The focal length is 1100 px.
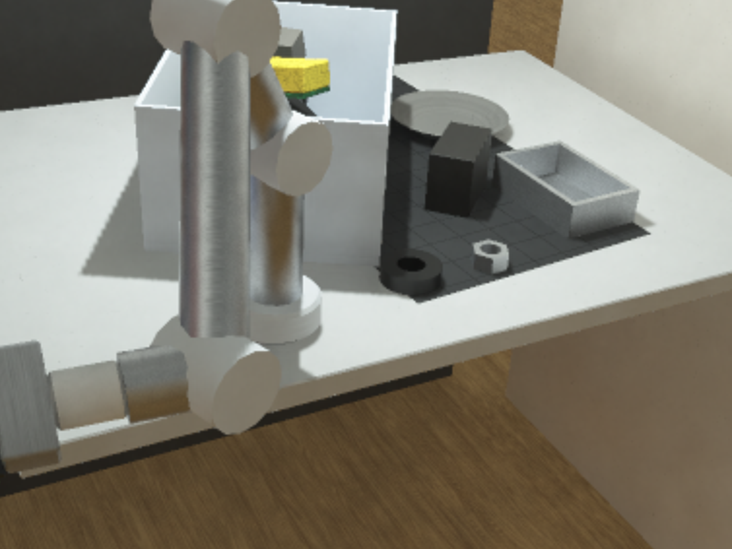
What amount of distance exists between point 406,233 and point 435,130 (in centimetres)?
30.3

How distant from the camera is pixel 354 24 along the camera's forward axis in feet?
4.86

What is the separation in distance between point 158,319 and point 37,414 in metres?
0.32

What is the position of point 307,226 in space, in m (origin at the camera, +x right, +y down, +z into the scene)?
(-0.063, -0.053, 1.214)

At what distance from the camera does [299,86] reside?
4.148 feet

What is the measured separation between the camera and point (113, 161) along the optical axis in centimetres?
143.0

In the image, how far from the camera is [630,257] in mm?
1287

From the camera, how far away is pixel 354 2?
6.051 feet

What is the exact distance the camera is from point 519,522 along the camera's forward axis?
2.00 meters

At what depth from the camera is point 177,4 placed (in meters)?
0.90

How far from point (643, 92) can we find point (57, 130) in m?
0.89

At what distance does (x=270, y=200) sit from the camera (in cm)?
103.3

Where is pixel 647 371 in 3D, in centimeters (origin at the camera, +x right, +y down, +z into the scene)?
(48.6, 16.7, 187.3)

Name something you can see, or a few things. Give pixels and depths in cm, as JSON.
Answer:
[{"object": "plate", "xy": [447, 107], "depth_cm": 162.7}, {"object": "box", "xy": [457, 169], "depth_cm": 131.9}, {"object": "tray", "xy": [571, 183], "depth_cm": 144.1}]

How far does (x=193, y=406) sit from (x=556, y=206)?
2.043ft
